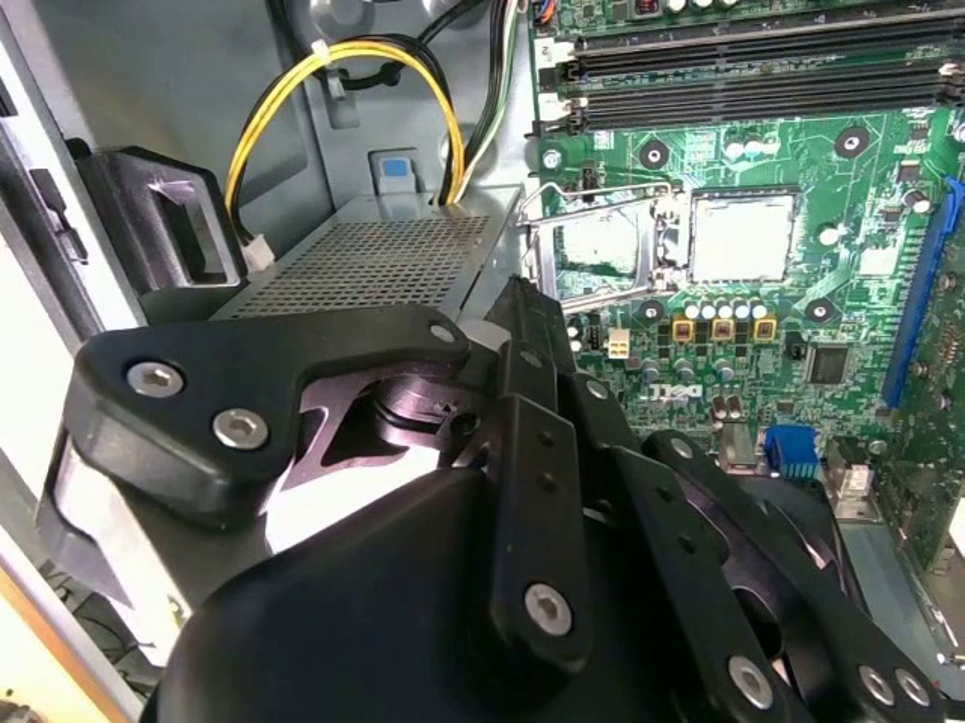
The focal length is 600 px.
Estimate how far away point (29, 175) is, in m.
0.14
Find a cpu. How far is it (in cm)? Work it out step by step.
Pixel: (742, 235)
Opposite edges: (692, 240), (790, 238)
Apparent span = √((790 − 692)² + (240 − 238)²) = 98 px
Physical span ≈ 4.0 cm
Distance = focal length × physical span / apparent span = 600 × 4.0 / 98 = 24.5 cm
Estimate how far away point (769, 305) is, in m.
0.28
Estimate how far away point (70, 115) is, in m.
0.16
